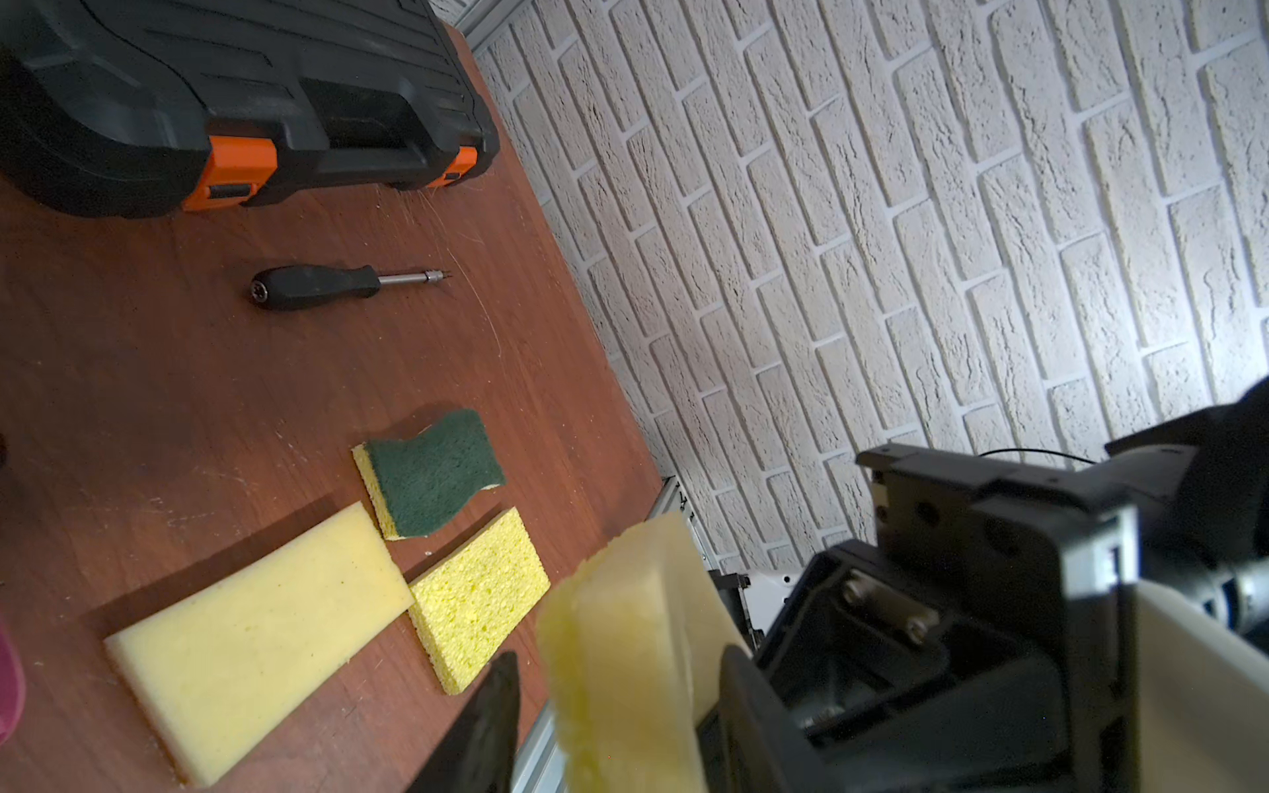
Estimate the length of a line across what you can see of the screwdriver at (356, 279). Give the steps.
True size ≈ 15.8 cm
Opposite edges: (249, 292), (443, 270)
Size in the image = √((443 - 249)² + (292 - 270)²) = 195 px
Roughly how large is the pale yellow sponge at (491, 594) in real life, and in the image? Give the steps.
True size ≈ 11.6 cm
Opposite edges: (424, 647), (538, 558)
Size in the image = √((538 - 424)² + (647 - 558)²) = 145 px
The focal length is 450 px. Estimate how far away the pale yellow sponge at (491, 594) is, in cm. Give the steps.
Distance from the camera = focal length · true size / size in the image = 450 · 11.6 / 145 = 36.0 cm
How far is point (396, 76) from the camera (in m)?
0.349
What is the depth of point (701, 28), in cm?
58.1
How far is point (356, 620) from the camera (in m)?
0.251
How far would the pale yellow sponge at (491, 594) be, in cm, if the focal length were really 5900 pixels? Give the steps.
Distance from the camera = focal length · true size / size in the image = 5900 · 11.6 / 145 = 472.0 cm
